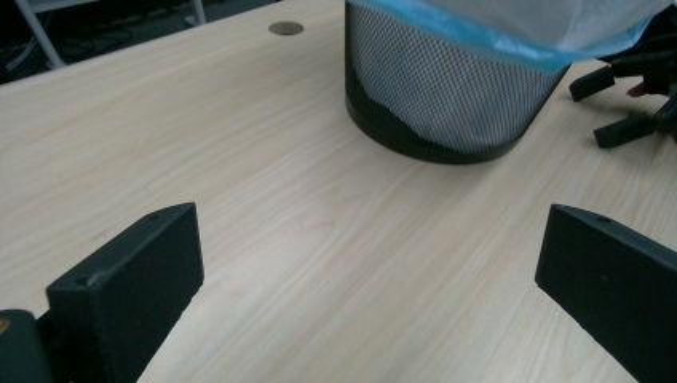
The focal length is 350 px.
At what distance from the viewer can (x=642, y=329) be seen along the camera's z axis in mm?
67

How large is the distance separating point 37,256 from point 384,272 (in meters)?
0.227

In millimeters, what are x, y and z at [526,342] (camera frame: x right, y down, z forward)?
(111, 89, 202)

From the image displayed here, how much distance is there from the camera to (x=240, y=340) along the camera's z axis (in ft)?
0.637

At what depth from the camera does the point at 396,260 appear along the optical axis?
0.236 meters

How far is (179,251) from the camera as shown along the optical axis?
0.263 feet

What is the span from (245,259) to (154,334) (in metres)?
0.162

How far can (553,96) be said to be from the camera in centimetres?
39.9

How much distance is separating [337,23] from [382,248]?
1.287 feet

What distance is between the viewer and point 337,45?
0.455 metres

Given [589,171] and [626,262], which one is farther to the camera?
[589,171]

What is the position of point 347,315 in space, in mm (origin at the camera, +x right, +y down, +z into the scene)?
(6, 75, 208)

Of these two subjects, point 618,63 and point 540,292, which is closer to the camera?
point 540,292

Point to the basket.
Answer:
(446, 102)

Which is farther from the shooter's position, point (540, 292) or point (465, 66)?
point (465, 66)

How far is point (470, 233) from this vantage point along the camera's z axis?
0.836ft

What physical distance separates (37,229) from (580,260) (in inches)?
12.13

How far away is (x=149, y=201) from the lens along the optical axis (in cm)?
25.8
